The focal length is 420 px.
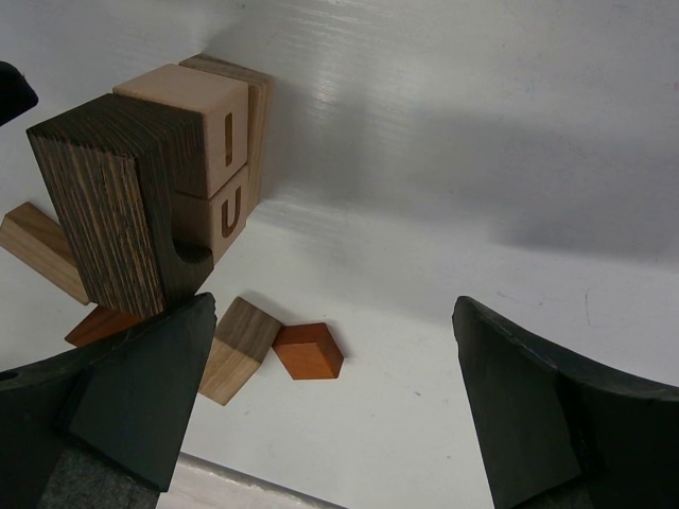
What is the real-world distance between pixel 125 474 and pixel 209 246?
3.00 inches

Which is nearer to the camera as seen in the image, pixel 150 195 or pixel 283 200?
pixel 150 195

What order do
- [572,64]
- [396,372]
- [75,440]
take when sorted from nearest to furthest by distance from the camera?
1. [75,440]
2. [572,64]
3. [396,372]

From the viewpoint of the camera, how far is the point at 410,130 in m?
0.150

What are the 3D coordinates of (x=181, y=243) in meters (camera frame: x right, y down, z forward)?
(-0.057, -0.003, 0.143)

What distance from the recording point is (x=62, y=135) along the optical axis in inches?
3.85

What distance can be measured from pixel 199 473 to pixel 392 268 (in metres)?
0.327

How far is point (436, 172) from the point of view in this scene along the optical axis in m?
0.157

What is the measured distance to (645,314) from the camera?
172mm

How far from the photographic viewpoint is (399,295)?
0.654 ft

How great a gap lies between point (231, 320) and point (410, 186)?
119mm

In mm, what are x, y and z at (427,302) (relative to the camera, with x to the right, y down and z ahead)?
(38, 24, 198)

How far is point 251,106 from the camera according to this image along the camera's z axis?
14.6cm

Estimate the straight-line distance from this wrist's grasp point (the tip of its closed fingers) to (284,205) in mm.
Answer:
57

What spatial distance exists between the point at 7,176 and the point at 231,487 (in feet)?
1.060

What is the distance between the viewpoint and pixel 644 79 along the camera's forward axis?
123 millimetres

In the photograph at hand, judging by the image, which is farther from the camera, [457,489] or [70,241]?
[457,489]

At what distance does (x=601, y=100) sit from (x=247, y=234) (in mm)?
151

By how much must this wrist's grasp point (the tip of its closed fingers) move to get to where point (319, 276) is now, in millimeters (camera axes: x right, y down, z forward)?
(-8, -7, 56)

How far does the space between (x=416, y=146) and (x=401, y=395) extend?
155 millimetres

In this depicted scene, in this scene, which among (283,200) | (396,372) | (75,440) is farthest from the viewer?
(396,372)

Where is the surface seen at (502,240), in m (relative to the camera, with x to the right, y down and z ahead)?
(0.062, -0.005, 0.168)

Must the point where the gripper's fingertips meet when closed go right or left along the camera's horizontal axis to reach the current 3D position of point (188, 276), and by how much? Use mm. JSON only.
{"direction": "left", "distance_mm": 46}

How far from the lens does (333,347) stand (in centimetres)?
22.9

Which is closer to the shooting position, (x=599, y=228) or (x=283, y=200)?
(x=599, y=228)

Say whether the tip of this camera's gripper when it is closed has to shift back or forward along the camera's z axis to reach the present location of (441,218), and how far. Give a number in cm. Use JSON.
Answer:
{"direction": "forward", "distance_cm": 2.0}

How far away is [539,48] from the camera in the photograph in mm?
125
